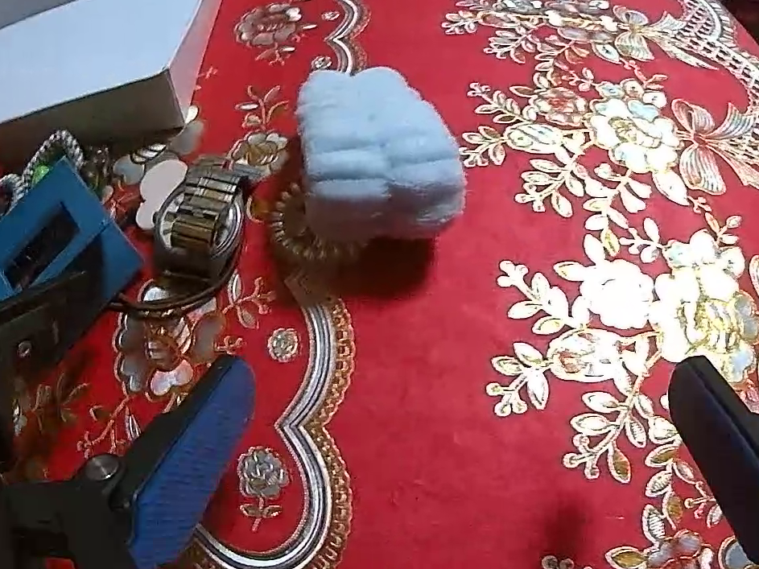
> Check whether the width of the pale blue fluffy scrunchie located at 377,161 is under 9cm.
yes
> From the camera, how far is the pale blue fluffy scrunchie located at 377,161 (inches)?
The depth is 5.9in.
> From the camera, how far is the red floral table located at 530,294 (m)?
The red floral table located at 530,294 sits about 0.177m away.
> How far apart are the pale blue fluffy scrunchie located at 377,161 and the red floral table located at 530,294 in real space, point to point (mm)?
Approximately 73mm.
